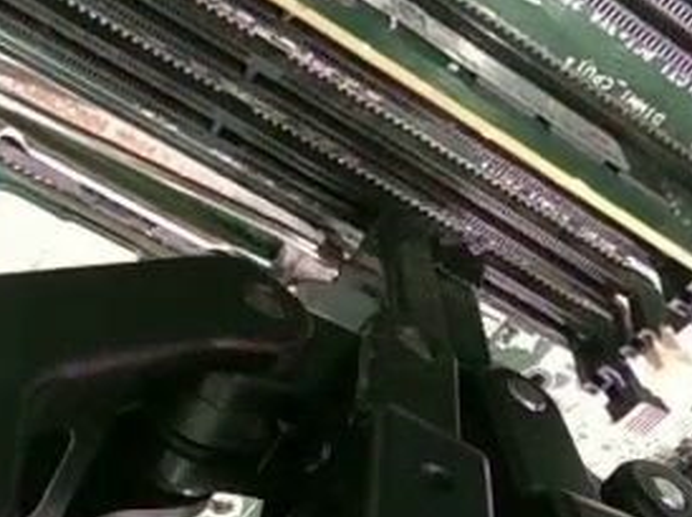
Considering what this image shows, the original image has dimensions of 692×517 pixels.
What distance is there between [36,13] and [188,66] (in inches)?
0.86

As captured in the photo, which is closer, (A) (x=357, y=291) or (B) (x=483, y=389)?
(B) (x=483, y=389)

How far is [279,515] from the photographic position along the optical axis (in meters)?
0.11

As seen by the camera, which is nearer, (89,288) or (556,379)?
(89,288)

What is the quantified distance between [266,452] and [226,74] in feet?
0.20

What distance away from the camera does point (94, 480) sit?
0.10m

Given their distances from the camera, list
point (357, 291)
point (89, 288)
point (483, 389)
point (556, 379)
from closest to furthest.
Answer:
point (89, 288) → point (483, 389) → point (357, 291) → point (556, 379)

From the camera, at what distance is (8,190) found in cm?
15.3

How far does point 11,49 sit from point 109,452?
0.235 feet

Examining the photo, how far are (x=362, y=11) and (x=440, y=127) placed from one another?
1.27 inches

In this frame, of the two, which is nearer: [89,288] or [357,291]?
[89,288]

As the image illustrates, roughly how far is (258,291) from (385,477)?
0.117 feet

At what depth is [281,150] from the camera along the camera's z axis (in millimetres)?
151

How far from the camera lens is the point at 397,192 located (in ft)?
0.52

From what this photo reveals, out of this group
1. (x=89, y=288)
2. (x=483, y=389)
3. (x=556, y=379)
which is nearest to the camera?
(x=89, y=288)

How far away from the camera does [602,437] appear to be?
0.18 metres

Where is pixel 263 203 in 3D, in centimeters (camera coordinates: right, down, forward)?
(-1.3, -0.9, 16.0)

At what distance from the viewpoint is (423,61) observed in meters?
0.12

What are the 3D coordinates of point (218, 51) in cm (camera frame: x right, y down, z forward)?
(-1.8, -2.9, 14.4)

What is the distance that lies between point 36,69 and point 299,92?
0.04m

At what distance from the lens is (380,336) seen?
0.12m

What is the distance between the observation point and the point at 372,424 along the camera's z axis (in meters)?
0.10

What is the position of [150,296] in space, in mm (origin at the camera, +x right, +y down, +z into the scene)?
(-20, 4, 103)
